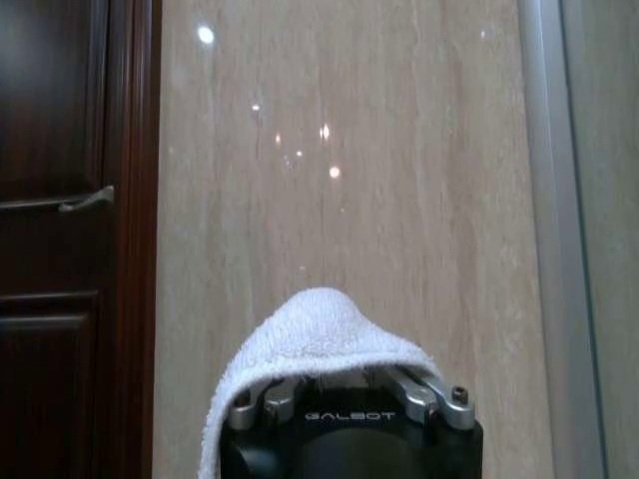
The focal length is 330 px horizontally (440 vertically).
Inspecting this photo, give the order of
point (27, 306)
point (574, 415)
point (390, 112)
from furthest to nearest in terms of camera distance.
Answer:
1. point (27, 306)
2. point (390, 112)
3. point (574, 415)

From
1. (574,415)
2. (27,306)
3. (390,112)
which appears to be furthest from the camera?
(27,306)

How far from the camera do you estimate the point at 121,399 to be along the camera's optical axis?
446 millimetres

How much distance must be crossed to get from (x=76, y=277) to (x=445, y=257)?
641 mm

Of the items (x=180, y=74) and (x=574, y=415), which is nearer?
(x=574, y=415)

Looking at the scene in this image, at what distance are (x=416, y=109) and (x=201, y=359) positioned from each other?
0.384m

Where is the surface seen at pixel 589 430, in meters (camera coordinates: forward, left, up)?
(0.328, -0.270, -0.139)

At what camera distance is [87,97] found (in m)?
0.628

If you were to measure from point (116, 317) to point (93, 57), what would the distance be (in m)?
0.425

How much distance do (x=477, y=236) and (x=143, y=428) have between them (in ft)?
1.559

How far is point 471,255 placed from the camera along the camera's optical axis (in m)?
0.397

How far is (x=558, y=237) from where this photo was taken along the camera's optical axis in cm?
34.8

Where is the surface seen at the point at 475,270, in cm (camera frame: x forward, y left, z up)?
(39.4, -18.6, -2.1)

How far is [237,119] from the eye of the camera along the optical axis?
46.8cm

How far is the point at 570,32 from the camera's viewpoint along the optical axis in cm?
36.6

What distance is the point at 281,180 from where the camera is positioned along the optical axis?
44.8cm

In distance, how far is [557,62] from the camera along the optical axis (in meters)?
0.367

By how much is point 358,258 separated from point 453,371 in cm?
15.2

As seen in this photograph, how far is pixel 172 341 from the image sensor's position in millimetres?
455

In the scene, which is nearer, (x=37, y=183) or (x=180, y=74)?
(x=180, y=74)

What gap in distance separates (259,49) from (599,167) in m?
0.441

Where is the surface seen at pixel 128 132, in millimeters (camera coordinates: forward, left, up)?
(481, 289, 129)

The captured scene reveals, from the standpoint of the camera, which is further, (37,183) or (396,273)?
(37,183)
